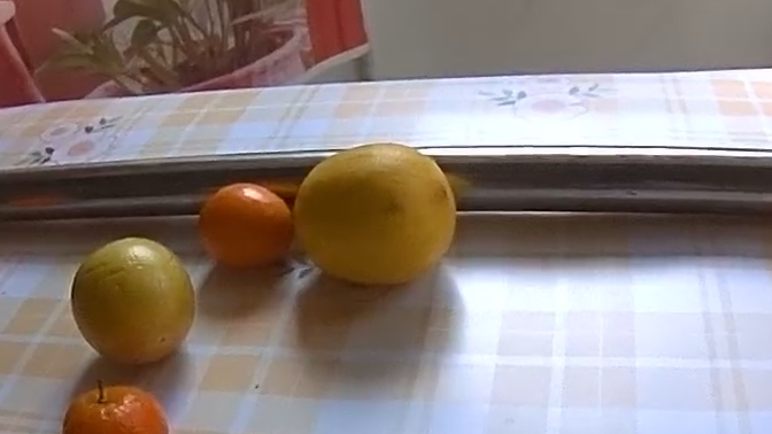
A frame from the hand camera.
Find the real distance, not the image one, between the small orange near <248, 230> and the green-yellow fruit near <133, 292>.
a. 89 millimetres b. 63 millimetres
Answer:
b.
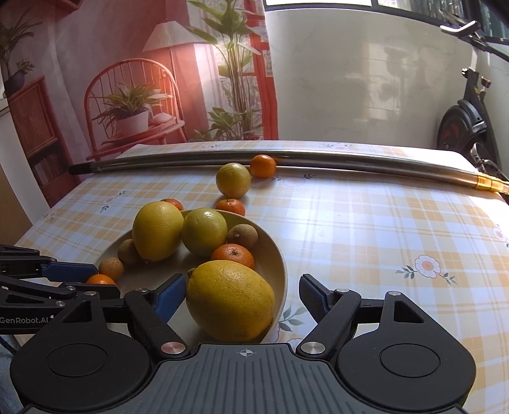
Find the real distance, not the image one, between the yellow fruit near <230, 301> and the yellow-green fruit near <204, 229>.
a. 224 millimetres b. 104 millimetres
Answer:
b.
